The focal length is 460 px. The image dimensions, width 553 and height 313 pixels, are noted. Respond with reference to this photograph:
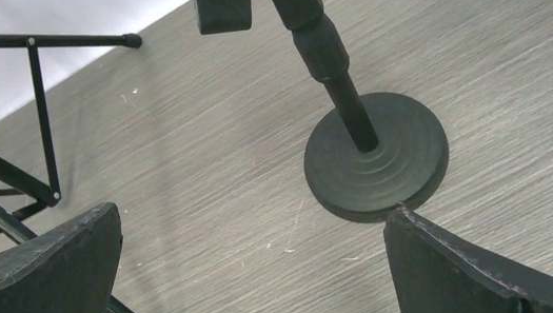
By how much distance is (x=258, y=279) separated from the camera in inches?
13.52

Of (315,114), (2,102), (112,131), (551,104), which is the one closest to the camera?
(551,104)

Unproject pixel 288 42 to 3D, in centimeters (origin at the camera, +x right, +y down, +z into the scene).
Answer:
(1.1, -11.5, 46.5)

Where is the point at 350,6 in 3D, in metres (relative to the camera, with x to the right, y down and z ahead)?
(0.073, -0.148, 0.456)

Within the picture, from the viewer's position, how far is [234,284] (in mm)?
350

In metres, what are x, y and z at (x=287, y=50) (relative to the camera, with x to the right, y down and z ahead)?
(0.010, -0.107, 0.461)

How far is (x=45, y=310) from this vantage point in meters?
0.095

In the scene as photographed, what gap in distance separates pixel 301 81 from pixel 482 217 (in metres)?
0.203

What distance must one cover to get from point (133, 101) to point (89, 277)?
1.405 feet

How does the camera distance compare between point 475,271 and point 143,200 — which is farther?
point 143,200

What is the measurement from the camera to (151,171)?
45.0 centimetres

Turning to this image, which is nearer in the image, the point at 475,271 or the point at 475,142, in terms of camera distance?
the point at 475,271

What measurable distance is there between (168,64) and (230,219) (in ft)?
0.771

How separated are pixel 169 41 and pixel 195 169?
0.204 m

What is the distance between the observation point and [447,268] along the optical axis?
103mm

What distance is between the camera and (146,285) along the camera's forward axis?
382 mm

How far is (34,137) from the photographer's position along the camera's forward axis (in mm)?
570

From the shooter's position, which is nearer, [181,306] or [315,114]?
[181,306]

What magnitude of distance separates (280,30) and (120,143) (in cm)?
21.1

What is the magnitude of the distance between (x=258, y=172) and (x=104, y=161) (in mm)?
194

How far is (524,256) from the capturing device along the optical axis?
0.281 metres

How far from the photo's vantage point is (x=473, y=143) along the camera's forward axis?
331mm

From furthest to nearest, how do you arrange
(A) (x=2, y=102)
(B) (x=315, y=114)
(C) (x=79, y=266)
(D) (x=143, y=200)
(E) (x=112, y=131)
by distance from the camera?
1. (A) (x=2, y=102)
2. (E) (x=112, y=131)
3. (D) (x=143, y=200)
4. (B) (x=315, y=114)
5. (C) (x=79, y=266)
